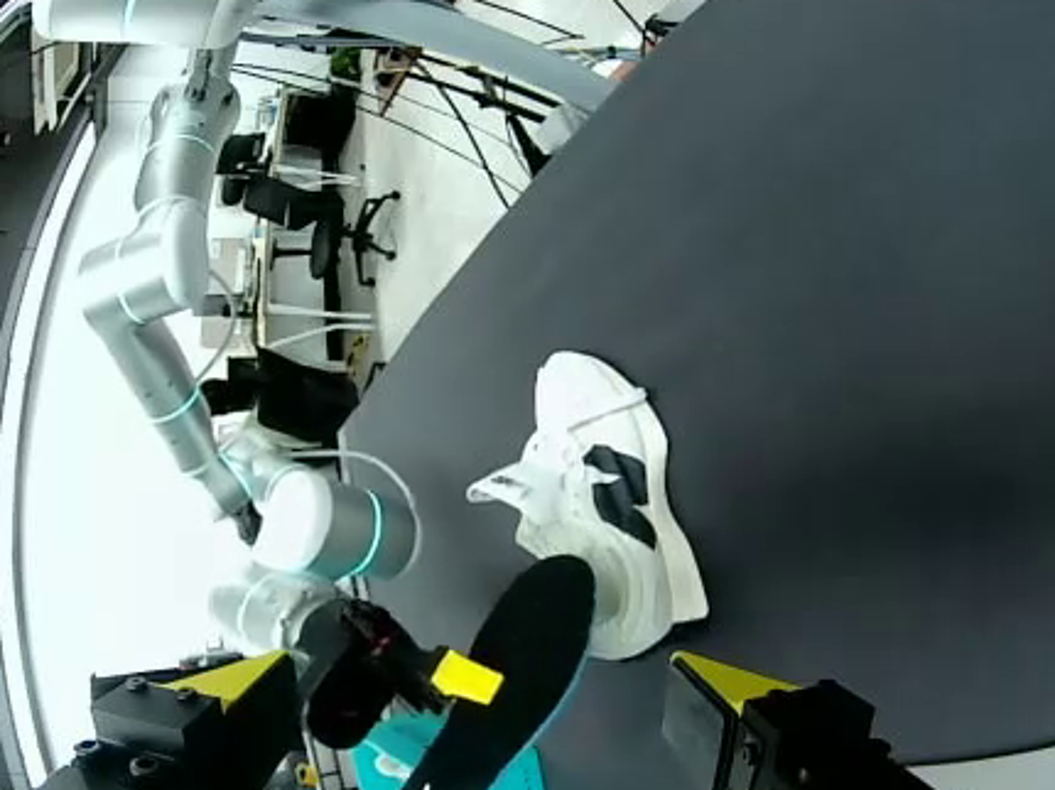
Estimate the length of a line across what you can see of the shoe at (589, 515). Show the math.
Physical size: about 14.0 cm
Edge pixels: (539, 556), (666, 455)
Size in the image = sqrt((666 - 539)^2 + (556 - 455)^2) = 162 px
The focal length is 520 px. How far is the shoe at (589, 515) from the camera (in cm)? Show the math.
Distance from the camera = focal length * physical size / size in the image = 520 * 14.0 / 162 = 44.9 cm
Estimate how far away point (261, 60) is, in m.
3.813
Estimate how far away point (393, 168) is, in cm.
304.3
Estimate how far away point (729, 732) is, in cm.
6.9
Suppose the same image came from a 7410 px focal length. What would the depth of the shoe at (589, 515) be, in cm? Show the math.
Distance from the camera = focal length * physical size / size in the image = 7410 * 14.0 / 162 = 640.4 cm
